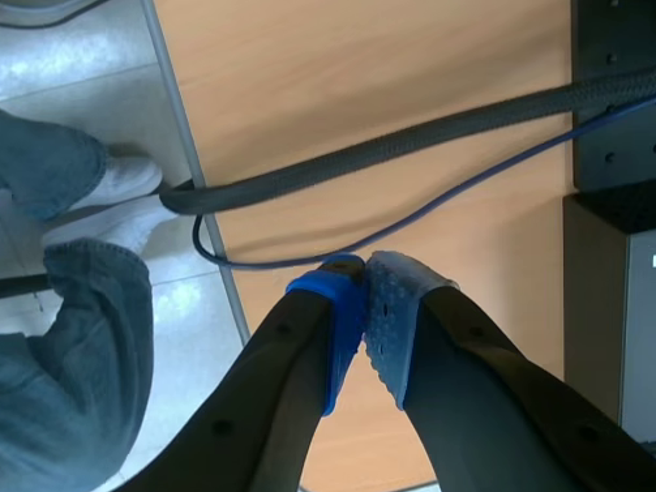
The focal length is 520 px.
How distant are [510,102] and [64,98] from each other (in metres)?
0.931

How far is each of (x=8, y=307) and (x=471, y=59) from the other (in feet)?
3.755

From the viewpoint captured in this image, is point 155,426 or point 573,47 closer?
point 573,47

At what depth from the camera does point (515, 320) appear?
14.76 inches

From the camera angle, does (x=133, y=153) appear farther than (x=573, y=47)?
Yes

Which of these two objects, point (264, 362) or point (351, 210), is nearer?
point (264, 362)

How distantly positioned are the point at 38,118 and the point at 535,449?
3.665 ft

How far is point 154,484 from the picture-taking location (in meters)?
0.059

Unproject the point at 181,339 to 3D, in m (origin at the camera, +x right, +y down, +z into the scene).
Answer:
(-0.337, 0.217, 1.173)

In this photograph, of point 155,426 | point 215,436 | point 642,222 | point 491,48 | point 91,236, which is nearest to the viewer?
point 215,436

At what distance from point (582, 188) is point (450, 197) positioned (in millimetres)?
86

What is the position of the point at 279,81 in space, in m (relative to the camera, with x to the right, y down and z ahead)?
(-0.029, -0.098, 0.306)

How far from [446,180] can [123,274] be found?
773mm

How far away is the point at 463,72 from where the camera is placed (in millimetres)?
310

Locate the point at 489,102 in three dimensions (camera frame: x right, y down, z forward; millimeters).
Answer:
(99, -88, 316)

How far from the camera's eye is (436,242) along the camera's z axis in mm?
350

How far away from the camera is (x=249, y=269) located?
341 mm

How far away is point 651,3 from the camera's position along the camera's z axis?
29.6cm

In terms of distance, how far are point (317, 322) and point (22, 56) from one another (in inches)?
42.26

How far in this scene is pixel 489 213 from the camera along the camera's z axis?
0.345 m

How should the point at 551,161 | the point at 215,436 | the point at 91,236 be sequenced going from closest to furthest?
the point at 215,436 → the point at 551,161 → the point at 91,236

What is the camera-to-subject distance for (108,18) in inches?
36.29

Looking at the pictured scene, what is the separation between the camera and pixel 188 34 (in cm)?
29.4
